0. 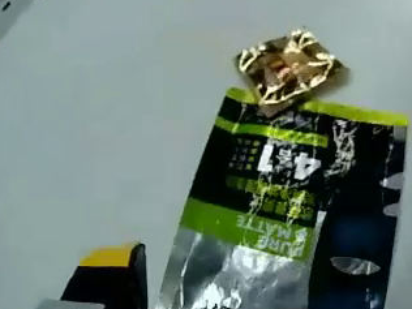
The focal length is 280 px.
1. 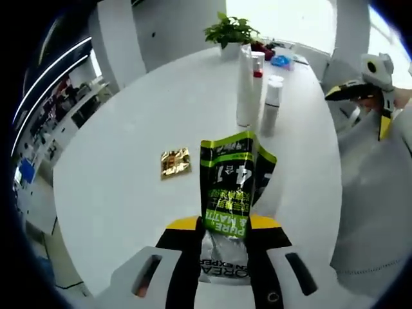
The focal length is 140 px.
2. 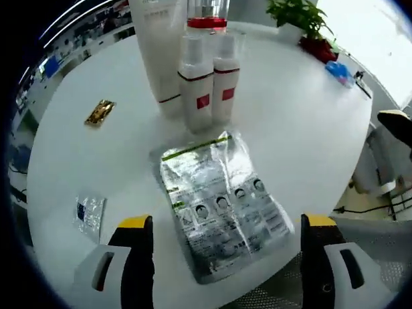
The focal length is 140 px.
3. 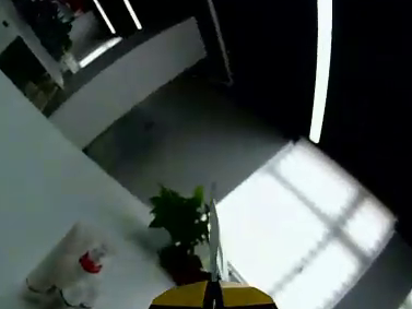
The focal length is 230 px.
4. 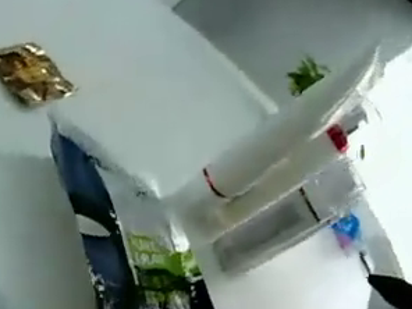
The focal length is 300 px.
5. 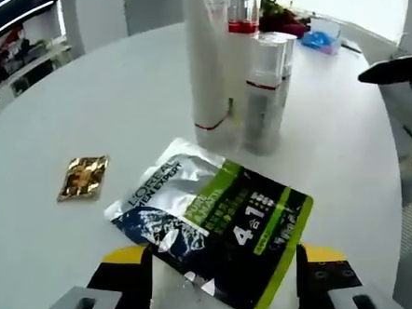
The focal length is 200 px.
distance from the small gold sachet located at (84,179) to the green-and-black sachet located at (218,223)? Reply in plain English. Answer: ~160 millimeters
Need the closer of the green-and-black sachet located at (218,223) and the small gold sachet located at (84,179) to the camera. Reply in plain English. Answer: The closer one is the green-and-black sachet.
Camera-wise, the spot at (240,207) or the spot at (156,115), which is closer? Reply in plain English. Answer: The spot at (240,207) is in front.
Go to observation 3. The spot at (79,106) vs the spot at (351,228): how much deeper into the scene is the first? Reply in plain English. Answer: Roughly 359 millimeters.
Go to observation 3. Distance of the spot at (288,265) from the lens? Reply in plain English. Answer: 2077 millimeters.
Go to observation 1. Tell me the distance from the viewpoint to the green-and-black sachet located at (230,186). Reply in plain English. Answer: Close to 108 millimeters.
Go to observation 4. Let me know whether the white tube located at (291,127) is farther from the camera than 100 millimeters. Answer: yes
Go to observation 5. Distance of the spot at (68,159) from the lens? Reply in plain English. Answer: Approximately 223 millimeters.
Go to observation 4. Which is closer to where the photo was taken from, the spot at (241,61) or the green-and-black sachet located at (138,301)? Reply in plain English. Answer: The green-and-black sachet located at (138,301) is in front.
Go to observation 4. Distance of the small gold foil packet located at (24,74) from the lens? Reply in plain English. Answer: 169 millimeters or so.
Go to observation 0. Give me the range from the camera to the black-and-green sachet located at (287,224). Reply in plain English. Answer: I'd estimate 135 millimeters.
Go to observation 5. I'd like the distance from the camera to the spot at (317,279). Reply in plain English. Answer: About 63 millimeters.
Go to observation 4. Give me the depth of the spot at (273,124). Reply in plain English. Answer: Close to 186 millimeters.
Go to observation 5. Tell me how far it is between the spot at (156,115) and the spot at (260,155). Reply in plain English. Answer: Straight line: 159 millimeters.
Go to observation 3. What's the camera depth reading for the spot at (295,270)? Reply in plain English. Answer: Roughly 2027 millimeters.
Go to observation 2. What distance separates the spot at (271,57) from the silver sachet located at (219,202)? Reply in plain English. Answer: Somewhere around 435 millimeters.
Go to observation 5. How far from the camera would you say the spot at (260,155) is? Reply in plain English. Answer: I'd estimate 209 millimeters.
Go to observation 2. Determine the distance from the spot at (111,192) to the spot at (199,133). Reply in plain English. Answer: The distance is about 137 millimeters.
